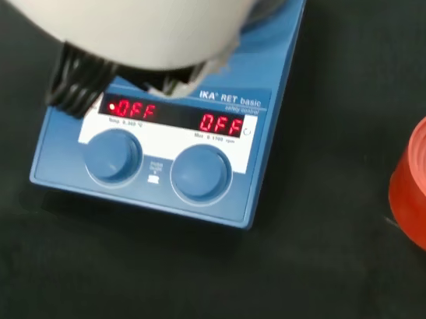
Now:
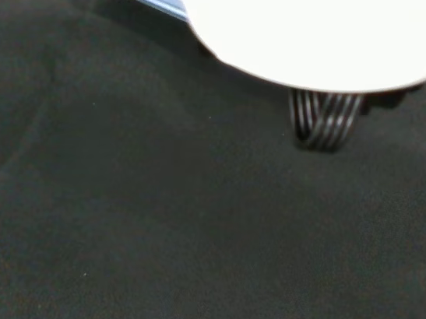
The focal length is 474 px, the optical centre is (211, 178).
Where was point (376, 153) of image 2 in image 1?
[285, 280]
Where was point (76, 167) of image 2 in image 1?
out of view
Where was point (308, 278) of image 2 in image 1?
out of view
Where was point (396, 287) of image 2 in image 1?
out of view
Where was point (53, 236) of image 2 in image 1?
out of view
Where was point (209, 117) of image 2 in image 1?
[147, 277]
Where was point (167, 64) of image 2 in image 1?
[107, 240]
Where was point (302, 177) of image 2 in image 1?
[231, 312]
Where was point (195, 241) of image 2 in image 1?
out of view
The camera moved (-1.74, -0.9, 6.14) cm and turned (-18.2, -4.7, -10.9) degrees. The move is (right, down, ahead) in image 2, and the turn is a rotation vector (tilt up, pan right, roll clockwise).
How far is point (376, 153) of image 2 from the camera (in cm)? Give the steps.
Match in image 1: (285, 280)
Lens distortion: small
Corrected for the turn = (285, 280) rotated by (18.2, 4.7, 10.9) degrees = (317, 145)
Parallax in x = 317 - 376 = -59 px
Pixels from centre = 317 - 211 = 106 px
Depth = (focal length × move right - pixels from centre × move ahead) / parallax = (474 × (-1.74) - 106 × 6.14) / (-59) = (-824.76 - 650.84) / (-59) = -1475.6 / (-59) = 25.0 cm
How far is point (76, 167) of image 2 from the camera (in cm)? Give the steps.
Match in image 1: out of view, so can't triangulate
Estimated depth ≈ 27.0 cm
